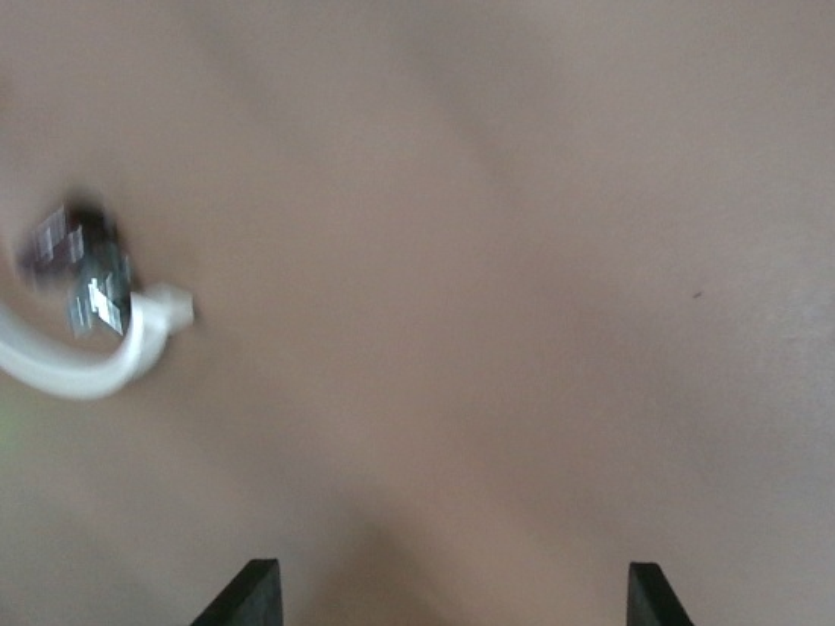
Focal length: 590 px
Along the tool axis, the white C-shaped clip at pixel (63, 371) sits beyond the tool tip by 0.25 m.
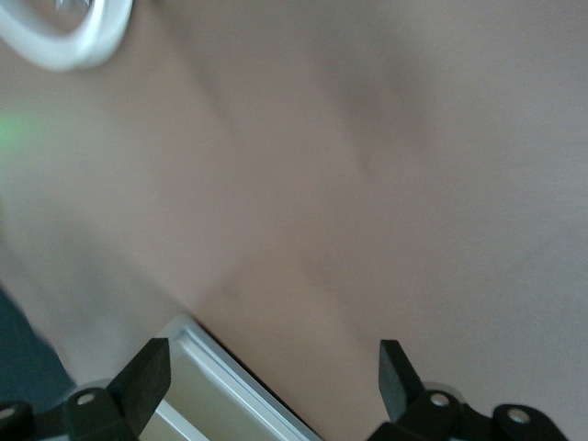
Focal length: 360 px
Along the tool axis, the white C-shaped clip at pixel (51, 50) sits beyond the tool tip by 0.14 m.
